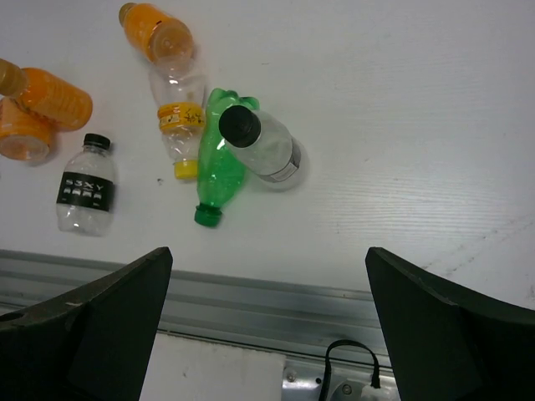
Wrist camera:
Q: After rotating the frame by 180°, which direction from the orange bottle @ (38, 91), right or left, would you look to find the yellow cap @ (186, 167)?
A: Left.
Q: Of the black cap @ (238, 123) and the yellow cap @ (186, 167), is the yellow cap @ (186, 167) the one that isn't nearer the camera?
A: Yes.
Q: If I crop a thin strip at a time from the left side, which of the green bottle @ (221, 175) or the orange bottle @ (38, 91) stays in the picture longer?
A: The green bottle.
Q: Under the rule 'ignore the black cap @ (238, 123) unless it is the nearer of it and the orange bottle @ (38, 91) to the lens', is the black cap @ (238, 123) ignored?
A: No.
